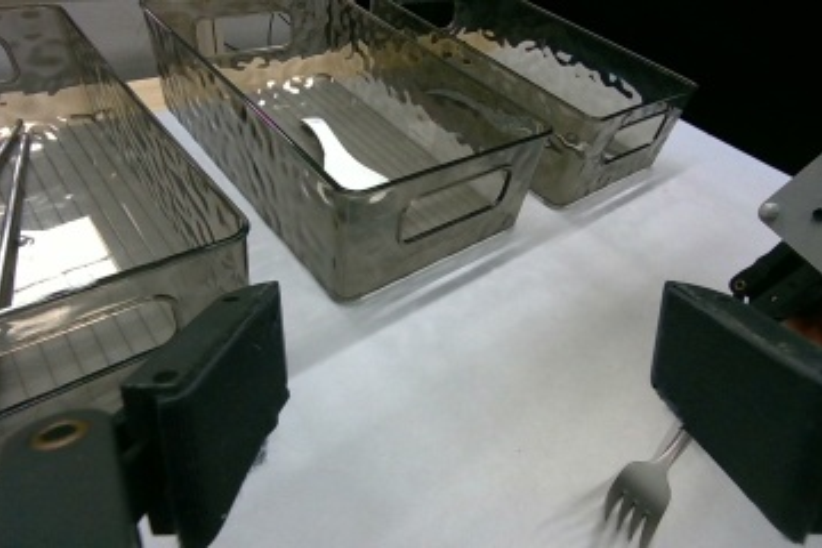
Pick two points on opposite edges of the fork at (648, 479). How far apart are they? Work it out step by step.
Real span ≈ 2.3 cm
Edges: (623, 467), (670, 490)
Span in the image = √((670 - 623)² + (490 - 467)²) = 52 px
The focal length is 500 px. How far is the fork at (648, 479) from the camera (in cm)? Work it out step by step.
Depth = focal length × real span / span in the image = 500 × 2.3 / 52 = 22.1 cm
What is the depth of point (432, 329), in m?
0.27
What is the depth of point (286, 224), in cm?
28.6
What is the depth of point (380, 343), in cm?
26.1
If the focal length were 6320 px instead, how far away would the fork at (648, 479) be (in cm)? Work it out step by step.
Depth = focal length × real span / span in the image = 6320 × 2.3 / 52 = 279.5 cm
